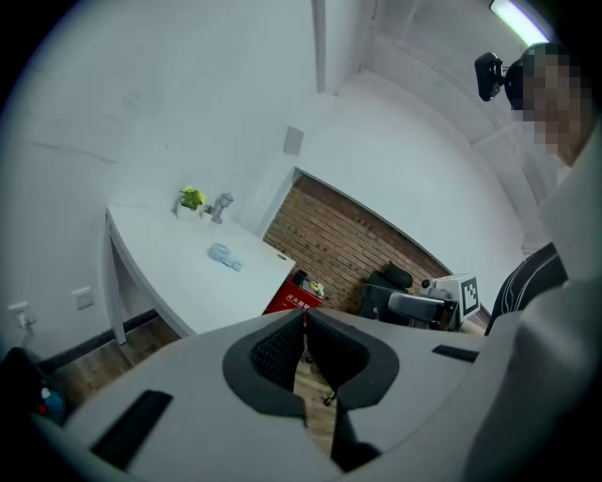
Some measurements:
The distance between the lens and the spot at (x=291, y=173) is 119.5 centimetres.
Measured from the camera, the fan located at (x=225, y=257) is 44.4 centimetres away.
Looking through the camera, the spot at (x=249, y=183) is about 98.3 centimetres away.
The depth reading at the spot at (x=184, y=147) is 41.1 centimetres.
